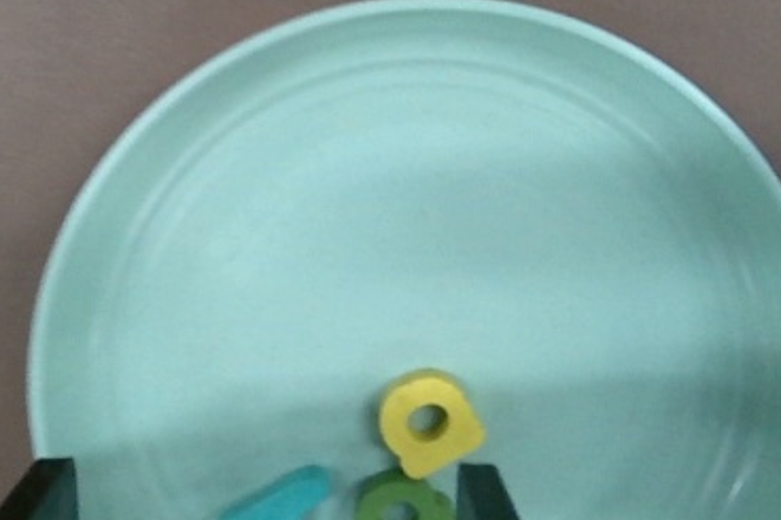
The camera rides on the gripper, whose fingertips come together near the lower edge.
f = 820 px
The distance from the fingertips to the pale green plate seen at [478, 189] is 95 millimetres.
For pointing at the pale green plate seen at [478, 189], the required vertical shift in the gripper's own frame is up.
